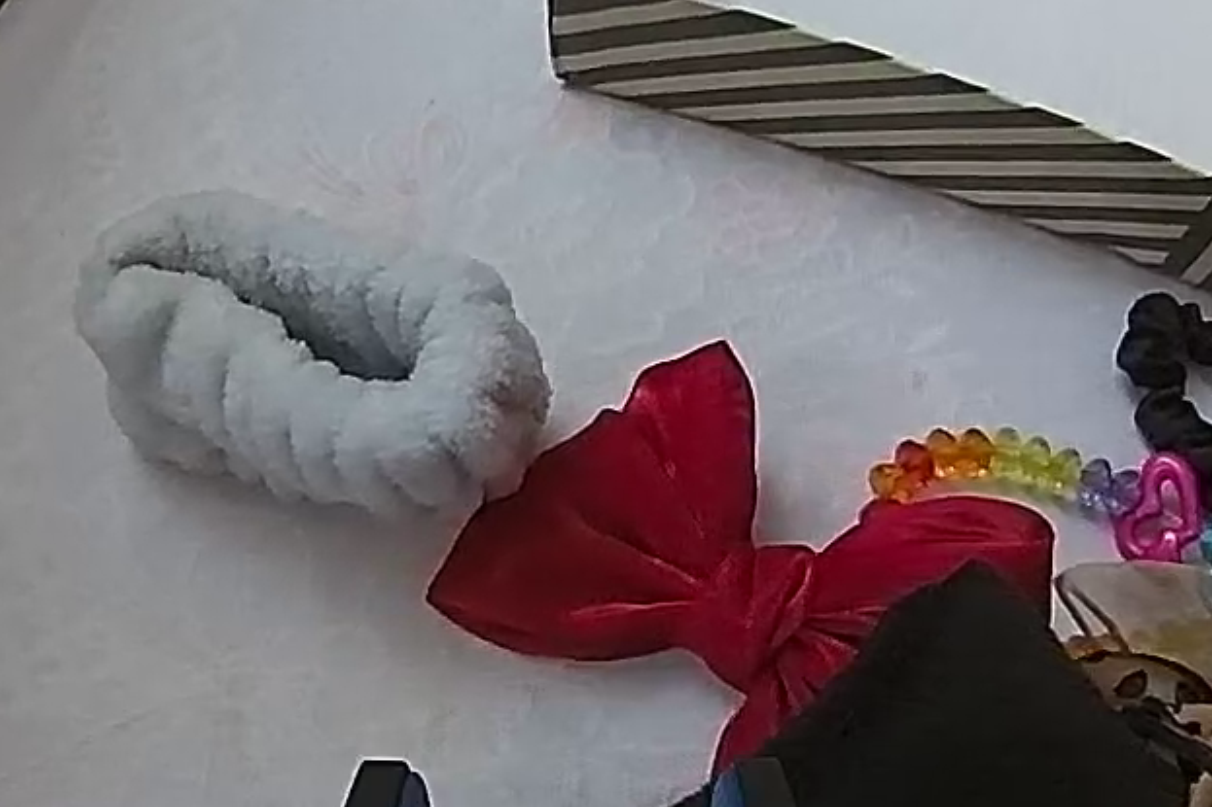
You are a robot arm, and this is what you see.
Prompt: Taking horizontal pixel position as a number rising toward the right, does the fluffy grey scrunchie score higher than the red bow?
[a] yes [b] no
Response: b

Prompt: Would the red bow have a bigger row number than the fluffy grey scrunchie in an image array where row 0 is the top?
[a] yes [b] no
Response: a

Prompt: From the camera's view, which side of the red bow faces away from the fluffy grey scrunchie, left or right, so a sideways reach there won't hit the fluffy grey scrunchie?
[a] right [b] left
Response: a

